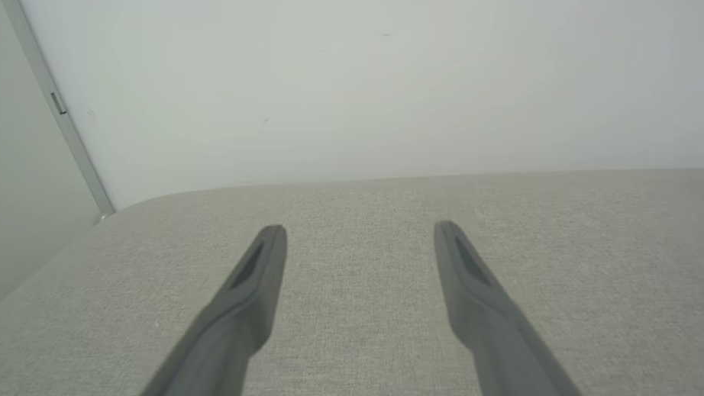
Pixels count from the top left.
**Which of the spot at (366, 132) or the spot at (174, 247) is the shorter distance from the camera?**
the spot at (174, 247)

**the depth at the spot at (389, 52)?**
about 22.6 inches

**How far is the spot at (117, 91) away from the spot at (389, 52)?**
about 18.2 inches

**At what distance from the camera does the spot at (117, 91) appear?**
about 25.9 inches

